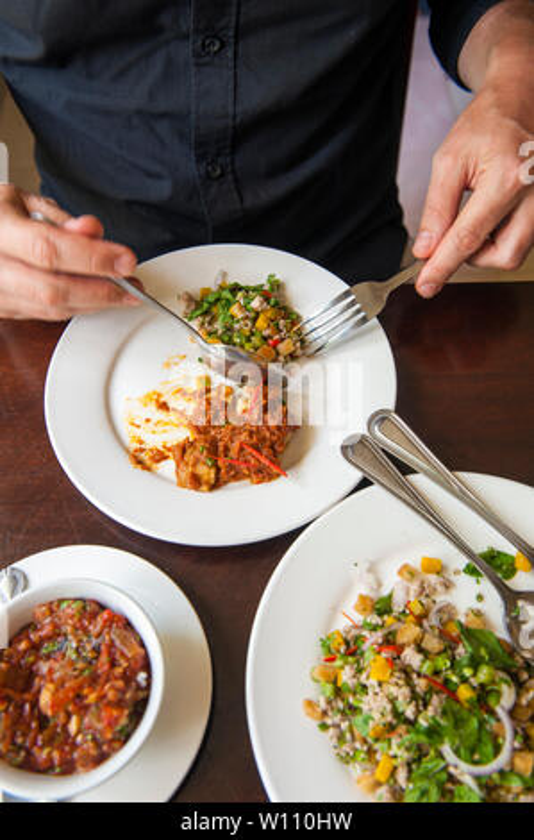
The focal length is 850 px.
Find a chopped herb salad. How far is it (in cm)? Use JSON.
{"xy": [247, 319], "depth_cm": 71.5}
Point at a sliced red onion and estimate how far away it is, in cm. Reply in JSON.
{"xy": [497, 760], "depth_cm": 51.6}
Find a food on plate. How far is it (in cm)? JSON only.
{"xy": [211, 433], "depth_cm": 65.8}
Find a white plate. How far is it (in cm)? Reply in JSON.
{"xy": [138, 367], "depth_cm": 69.6}
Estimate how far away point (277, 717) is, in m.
0.525
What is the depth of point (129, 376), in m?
0.692
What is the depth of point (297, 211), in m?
0.821
